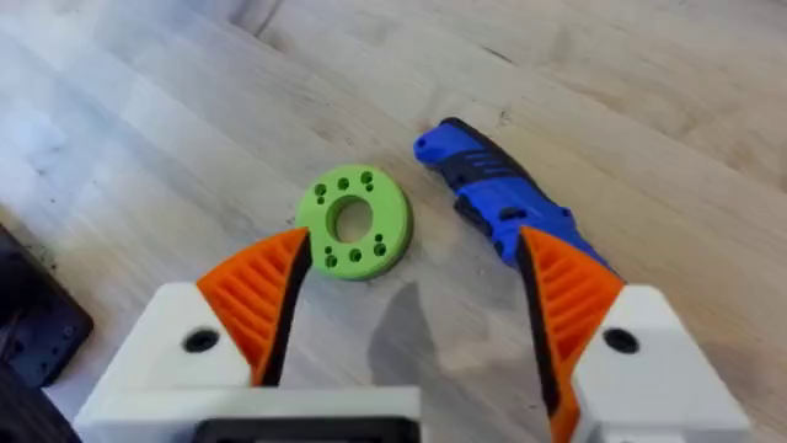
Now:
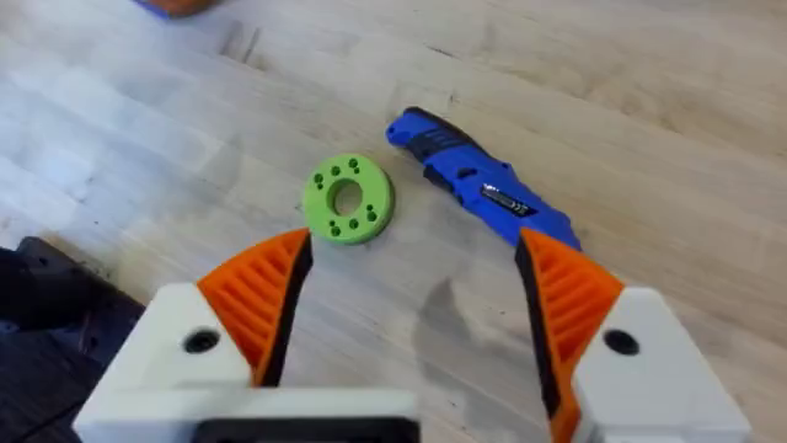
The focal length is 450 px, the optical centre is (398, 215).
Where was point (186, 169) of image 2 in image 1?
[166, 153]
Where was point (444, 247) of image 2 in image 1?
[467, 304]
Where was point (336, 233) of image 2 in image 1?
[331, 263]
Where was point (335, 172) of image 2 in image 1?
[342, 186]
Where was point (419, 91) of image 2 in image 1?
[464, 100]
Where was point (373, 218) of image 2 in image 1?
[381, 252]
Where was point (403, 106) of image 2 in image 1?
[441, 116]
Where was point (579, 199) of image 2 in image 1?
[656, 271]
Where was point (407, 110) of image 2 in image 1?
[445, 121]
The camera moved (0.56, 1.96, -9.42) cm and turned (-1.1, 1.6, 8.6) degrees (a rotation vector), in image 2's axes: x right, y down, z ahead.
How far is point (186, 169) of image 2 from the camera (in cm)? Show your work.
Match in image 1: (166, 153)
Lens distortion: small
Without the rotation = (166, 153) rotated by (1.1, -1.6, -8.6) degrees = (142, 180)
Shift in x = 142 - 186 = -44 px
Pixels from centre = 142 - 398 = -256 px
Depth = (focal length * move right - pixels from centre * move ahead) / shift = (450 * 0.56 - (-256) * (-9.42)) / (-44) = (252 - 2411.52) / (-44) = -2159.52 / (-44) = 49.1 cm
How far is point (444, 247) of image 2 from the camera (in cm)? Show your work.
Match in image 1: (467, 304)
Lens distortion: small
Without the rotation = (467, 304) rotated by (1.1, -1.6, -8.6) degrees = (466, 284)
Shift in y = 284 - 247 = 37 px
Pixels from centre = 284 - 215 = 69 px
Depth = (focal length * move down - pixels from centre * move ahead) / shift = (450 * 1.96 - 69 * (-9.42)) / 37 = (882 - (-649.98)) / 37 = 1531.98 / 37 = 41.4 cm
